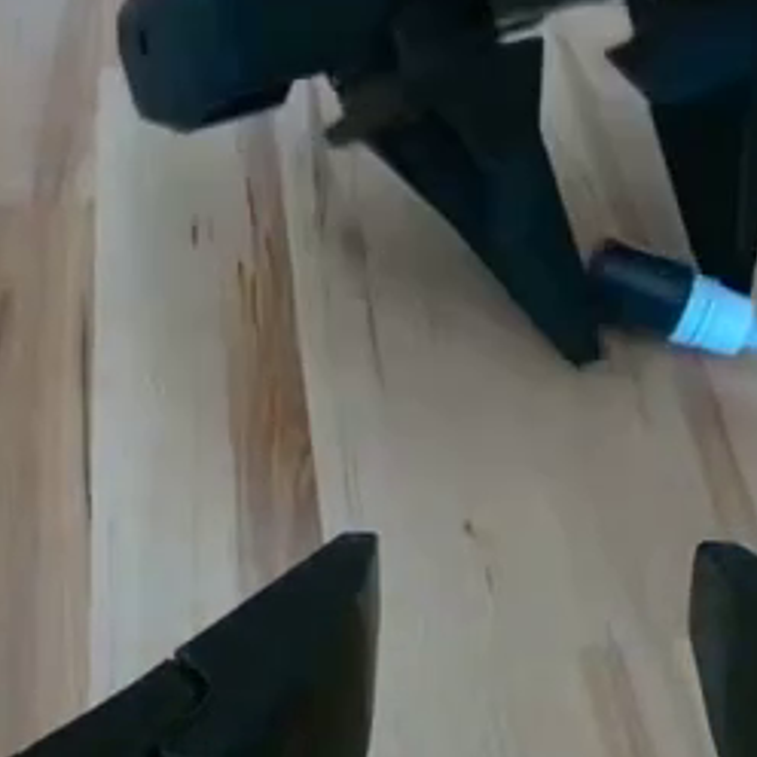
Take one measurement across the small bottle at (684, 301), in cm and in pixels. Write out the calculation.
Actual size ≈ 1.9 cm
Opposite edges: (671, 341), (695, 269)
Apparent size = √((695 − 671)² + (341 − 269)²) = 76 px
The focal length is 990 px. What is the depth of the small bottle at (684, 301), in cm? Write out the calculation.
Depth = focal length × actual size / apparent size = 990 × 1.9 / 76 = 24.8 cm
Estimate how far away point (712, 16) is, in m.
0.23
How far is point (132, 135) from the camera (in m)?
0.26
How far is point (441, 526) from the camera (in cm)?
21.8
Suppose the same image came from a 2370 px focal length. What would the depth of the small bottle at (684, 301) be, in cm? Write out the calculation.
Depth = focal length × actual size / apparent size = 2370 × 1.9 / 76 = 59.2 cm
